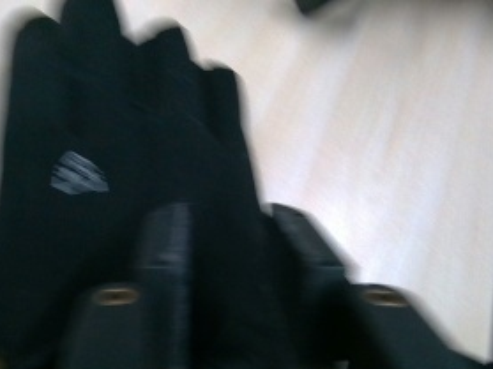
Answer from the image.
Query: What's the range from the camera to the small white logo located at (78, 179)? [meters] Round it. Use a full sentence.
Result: The camera sees the small white logo located at (78, 179) at a depth of 0.16 meters.
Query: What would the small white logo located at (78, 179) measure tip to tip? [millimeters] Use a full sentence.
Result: The object referred to as the small white logo located at (78, 179) is roughly 24 millimeters long.
